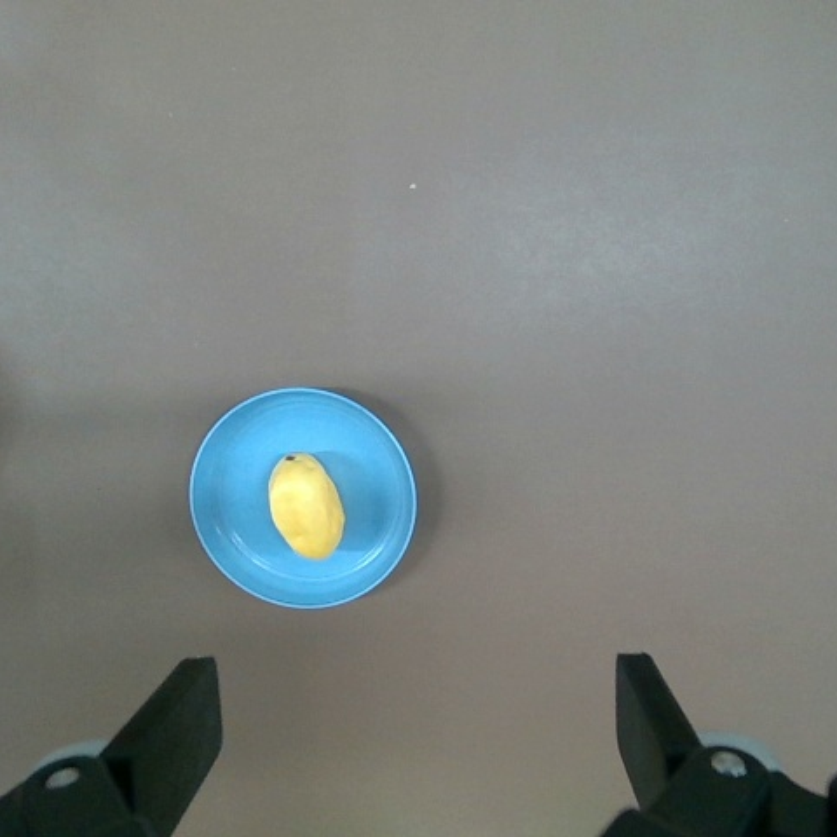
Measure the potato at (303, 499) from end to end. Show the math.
True span ≈ 9.0 cm
Opposite edges: (288, 455), (323, 559)
Span in pixels = sqrt((323 - 288)^2 + (559 - 455)^2) = 110 px
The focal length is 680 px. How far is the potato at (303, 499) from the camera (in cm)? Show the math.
Distance = focal length * true span / span in pixels = 680 * 9.0 / 110 = 55.6 cm
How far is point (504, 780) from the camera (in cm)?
64.0
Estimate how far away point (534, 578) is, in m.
0.609
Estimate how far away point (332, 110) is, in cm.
55.1
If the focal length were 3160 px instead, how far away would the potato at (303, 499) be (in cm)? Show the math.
Distance = focal length * true span / span in pixels = 3160 * 9.0 / 110 = 258.5 cm
